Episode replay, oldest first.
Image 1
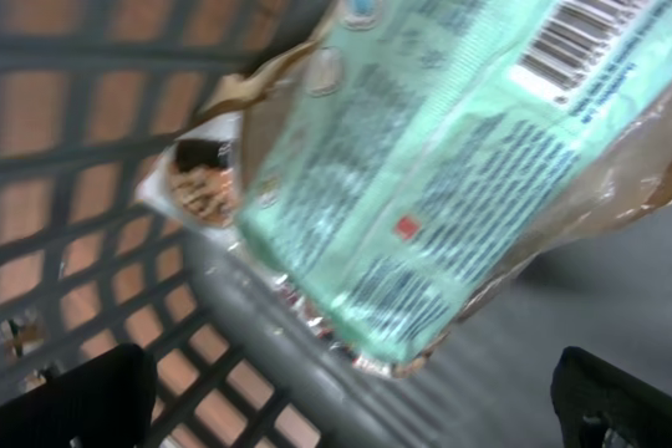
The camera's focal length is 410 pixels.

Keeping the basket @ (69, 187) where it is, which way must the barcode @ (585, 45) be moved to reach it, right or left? Left
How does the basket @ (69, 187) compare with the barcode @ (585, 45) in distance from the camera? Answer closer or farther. Farther
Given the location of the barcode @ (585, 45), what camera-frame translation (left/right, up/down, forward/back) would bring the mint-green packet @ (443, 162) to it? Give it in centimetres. Right 2.5cm; up 2.2cm; back 1.8cm
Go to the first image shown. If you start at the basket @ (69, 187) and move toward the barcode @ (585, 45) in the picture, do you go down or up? Up
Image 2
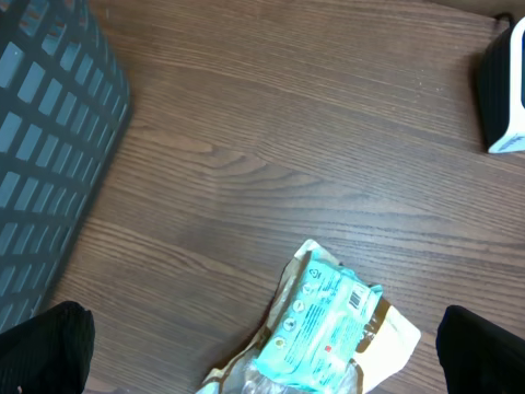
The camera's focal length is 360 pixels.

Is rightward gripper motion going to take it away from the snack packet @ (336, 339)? Nope
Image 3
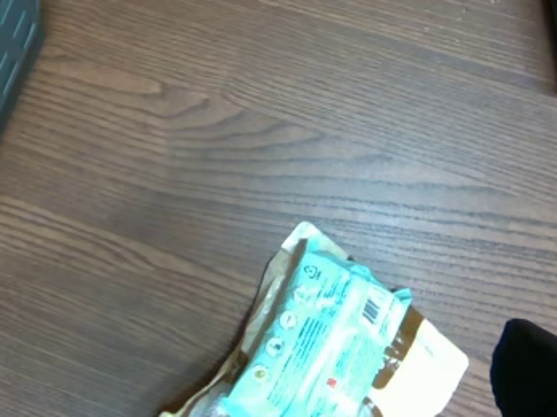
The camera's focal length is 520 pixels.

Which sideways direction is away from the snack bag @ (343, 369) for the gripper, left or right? Left
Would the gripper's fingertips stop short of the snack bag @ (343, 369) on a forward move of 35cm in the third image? Nope
